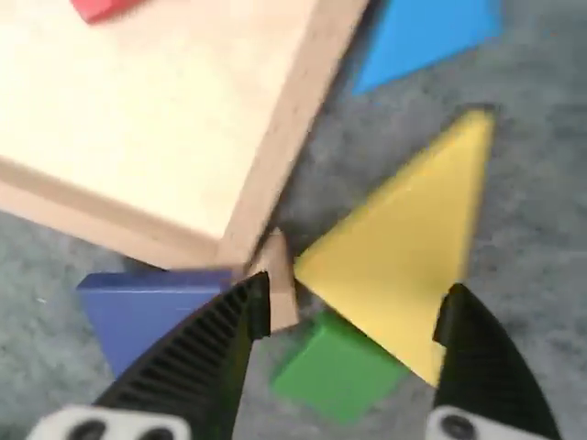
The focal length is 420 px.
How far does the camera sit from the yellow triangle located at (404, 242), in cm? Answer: 11.5 centimeters or so.
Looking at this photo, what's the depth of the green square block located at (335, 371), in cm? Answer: Close to 14.1 centimeters.
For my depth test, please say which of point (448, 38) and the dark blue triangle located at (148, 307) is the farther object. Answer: I'd go with the dark blue triangle located at (148, 307).
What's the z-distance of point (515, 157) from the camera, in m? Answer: Maybe 0.113 meters.
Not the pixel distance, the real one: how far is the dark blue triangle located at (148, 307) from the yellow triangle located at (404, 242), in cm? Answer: Close to 7.6 centimeters.
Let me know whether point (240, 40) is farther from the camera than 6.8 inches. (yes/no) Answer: No
